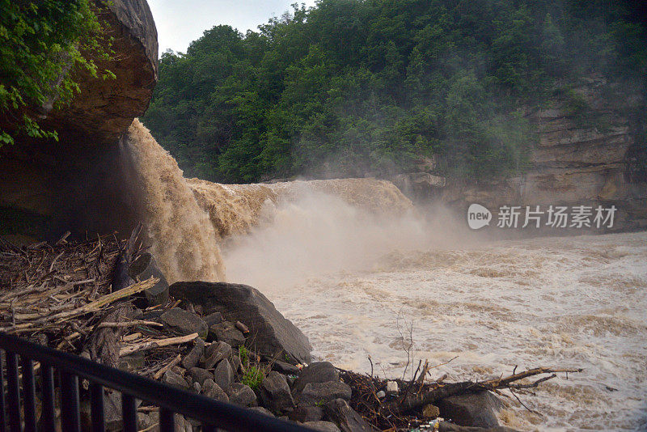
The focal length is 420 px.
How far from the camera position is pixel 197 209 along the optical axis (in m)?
8.13

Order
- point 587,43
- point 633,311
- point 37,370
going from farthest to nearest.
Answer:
point 587,43 → point 633,311 → point 37,370

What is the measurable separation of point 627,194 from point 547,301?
41.4 ft

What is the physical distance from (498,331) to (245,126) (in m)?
23.2

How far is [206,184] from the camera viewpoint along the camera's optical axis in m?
10.3

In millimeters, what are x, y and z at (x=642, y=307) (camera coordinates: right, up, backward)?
(5403, -1541, -7195)

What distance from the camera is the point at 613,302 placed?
24.7 feet

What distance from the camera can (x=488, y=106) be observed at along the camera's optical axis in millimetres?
19531

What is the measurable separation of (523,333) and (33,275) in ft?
19.2

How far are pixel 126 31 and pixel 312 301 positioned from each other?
17.6 feet

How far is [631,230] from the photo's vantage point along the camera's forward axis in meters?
16.7

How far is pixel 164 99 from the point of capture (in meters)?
29.1

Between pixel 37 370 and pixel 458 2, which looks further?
pixel 458 2

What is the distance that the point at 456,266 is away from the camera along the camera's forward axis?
425 inches

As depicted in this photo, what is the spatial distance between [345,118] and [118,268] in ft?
61.0

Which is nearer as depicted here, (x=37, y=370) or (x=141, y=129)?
(x=37, y=370)

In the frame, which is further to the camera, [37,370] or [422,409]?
[422,409]

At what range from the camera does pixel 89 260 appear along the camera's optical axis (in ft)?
14.4

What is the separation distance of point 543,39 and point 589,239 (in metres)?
9.42

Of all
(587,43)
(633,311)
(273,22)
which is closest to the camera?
(633,311)

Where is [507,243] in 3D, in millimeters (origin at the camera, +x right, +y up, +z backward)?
(6888, -1014, -15906)

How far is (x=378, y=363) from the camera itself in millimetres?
4766

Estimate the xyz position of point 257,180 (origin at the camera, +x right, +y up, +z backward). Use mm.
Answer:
(-3927, 2144, -25312)
